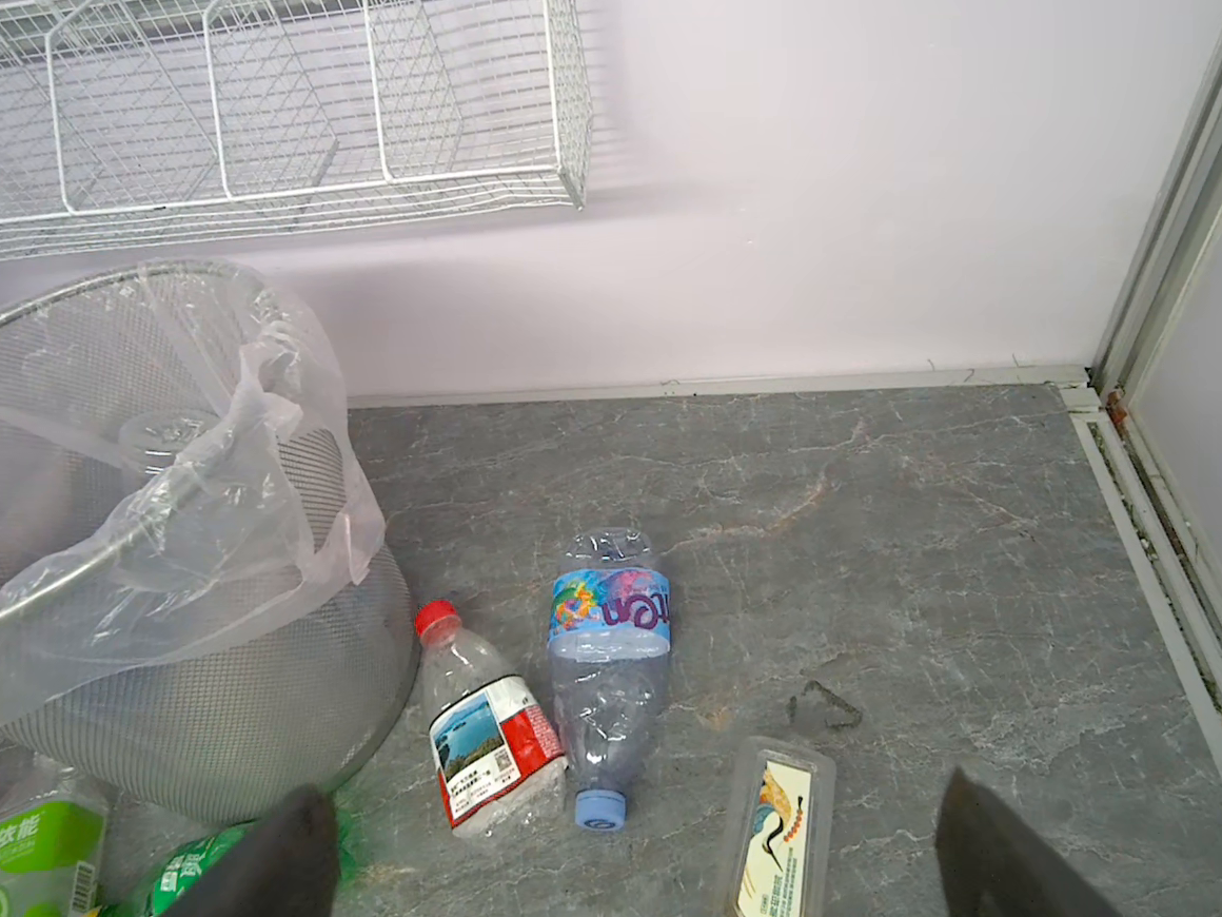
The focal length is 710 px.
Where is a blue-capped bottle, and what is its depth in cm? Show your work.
Pixel: (614, 600)
Edge pixels: (552, 679), (668, 679)
Size in pixels = 668 - 552 = 116 px
Actual size ≈ 8.2 cm
Depth = focal length * actual size / size in pixels = 710 * 8.2 / 116 = 50.2 cm
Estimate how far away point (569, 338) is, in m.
0.705
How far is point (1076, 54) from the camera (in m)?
0.479
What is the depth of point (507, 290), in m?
0.672
